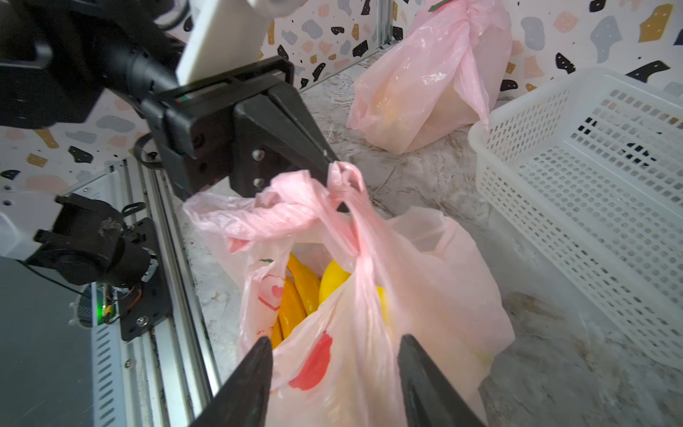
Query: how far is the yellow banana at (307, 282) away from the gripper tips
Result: 21.9 cm
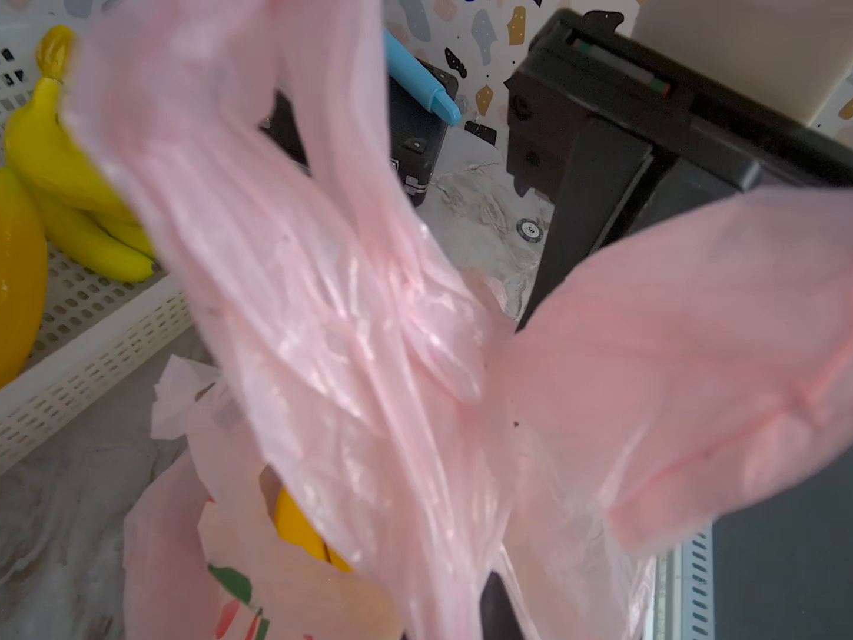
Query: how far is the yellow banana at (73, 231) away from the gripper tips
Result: 41.4 cm
